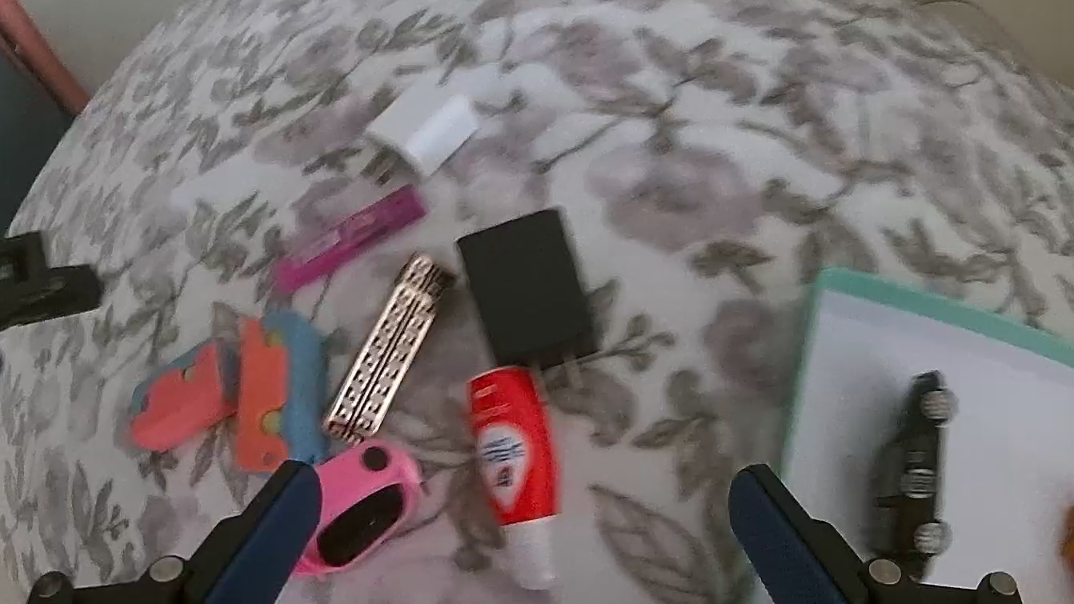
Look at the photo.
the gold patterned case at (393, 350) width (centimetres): 2.1
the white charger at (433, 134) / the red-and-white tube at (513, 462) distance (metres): 0.156
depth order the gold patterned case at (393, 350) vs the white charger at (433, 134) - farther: white charger
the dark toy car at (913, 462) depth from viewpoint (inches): 4.6
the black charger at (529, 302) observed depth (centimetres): 17.1
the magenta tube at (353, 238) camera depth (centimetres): 22.1
